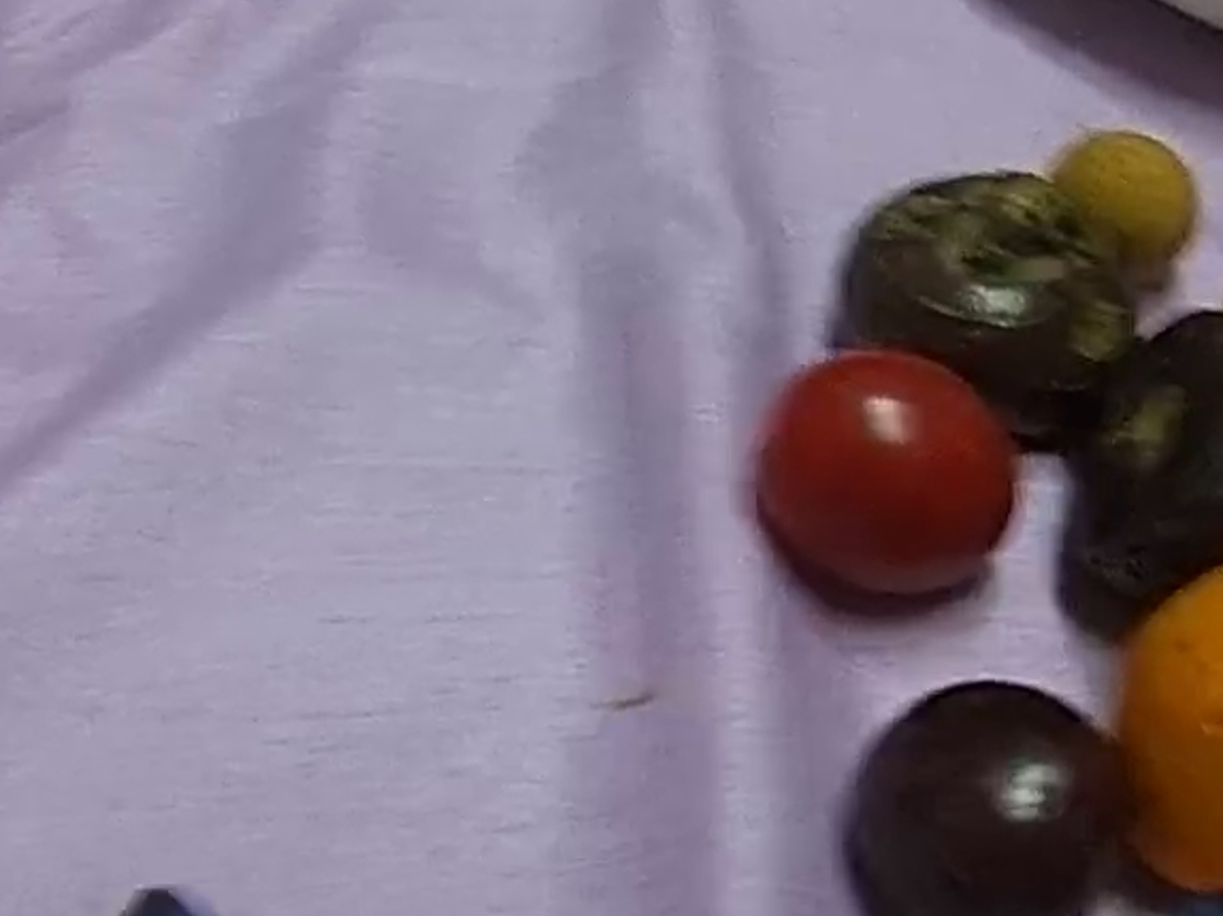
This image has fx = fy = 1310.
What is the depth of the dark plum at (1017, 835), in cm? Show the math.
Physical size ≈ 2.8 cm
Edge pixels: (847, 814), (1118, 848)
Size in pixels = √((1118 - 847)² + (848 - 814)²) = 273 px
Distance = focal length × physical size / size in pixels = 1310 × 2.8 / 273 = 13.4 cm
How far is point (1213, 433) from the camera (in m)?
0.143
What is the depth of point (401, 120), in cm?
22.2
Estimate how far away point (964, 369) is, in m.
0.171
